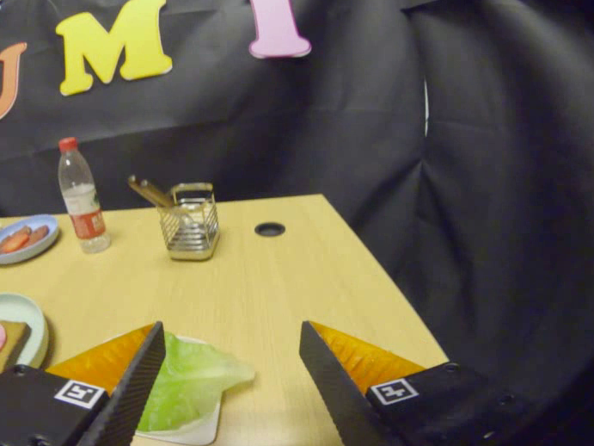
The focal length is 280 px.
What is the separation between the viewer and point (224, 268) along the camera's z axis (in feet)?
1.306

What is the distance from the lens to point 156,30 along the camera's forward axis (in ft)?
1.637

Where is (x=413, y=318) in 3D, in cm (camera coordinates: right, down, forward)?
(14.8, 13.2, 29.7)

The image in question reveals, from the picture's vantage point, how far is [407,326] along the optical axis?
0.932 feet

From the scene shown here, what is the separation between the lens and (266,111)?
2.232ft

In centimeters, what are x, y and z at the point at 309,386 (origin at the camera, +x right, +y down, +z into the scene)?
(2.2, 17.3, 21.4)

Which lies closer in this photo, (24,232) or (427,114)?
(24,232)

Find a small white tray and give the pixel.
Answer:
[198, 431]

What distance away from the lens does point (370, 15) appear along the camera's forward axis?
1.847 ft

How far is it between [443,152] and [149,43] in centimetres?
87.7

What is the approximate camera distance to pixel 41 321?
200mm

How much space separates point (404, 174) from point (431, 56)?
0.420 metres

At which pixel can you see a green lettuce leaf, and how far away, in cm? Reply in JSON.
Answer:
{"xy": [186, 387], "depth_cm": 18.1}

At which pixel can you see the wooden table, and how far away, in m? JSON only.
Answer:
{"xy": [262, 294], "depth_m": 0.345}

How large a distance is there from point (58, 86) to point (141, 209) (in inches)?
20.99

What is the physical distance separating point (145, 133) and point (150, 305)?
1.810 feet

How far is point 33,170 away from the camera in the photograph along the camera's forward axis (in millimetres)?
544

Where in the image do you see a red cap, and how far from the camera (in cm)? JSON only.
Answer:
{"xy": [69, 144], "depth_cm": 32.0}

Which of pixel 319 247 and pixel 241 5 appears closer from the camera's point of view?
pixel 319 247

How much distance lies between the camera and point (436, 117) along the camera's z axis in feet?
2.138

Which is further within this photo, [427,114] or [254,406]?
[427,114]
